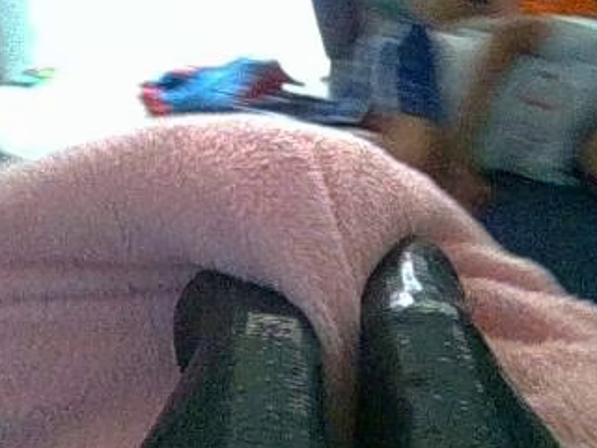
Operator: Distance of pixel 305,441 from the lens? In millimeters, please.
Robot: 61 millimeters
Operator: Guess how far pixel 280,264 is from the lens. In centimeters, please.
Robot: 7.8 centimeters
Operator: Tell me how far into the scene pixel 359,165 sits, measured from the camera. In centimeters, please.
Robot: 9.1 centimeters
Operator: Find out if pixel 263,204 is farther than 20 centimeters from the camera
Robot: no
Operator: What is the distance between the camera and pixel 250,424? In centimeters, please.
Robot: 6.1 centimeters
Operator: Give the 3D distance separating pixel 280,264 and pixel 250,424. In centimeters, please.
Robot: 2.1 centimeters
